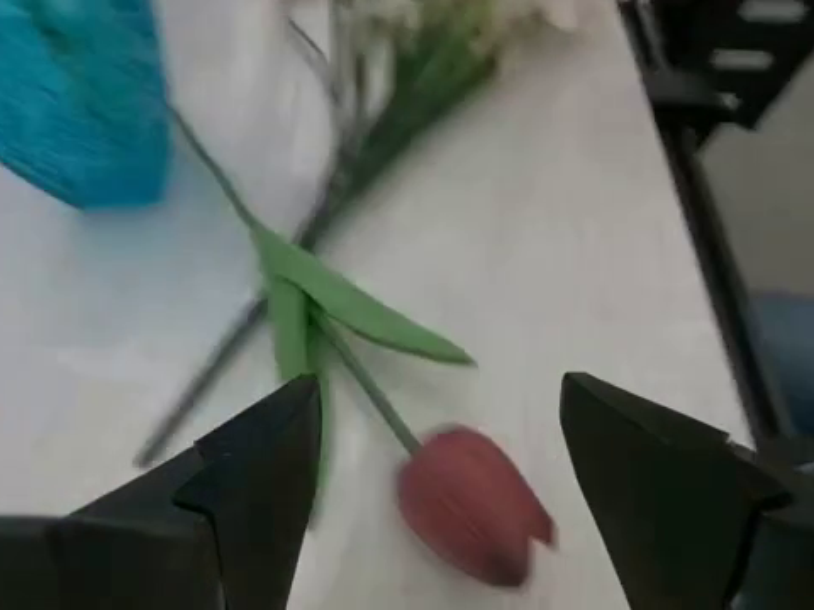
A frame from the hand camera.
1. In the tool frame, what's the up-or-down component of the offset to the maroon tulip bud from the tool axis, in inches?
1.6 down
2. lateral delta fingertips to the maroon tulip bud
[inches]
0.5 right
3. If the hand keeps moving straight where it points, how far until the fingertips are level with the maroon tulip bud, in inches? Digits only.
0.8
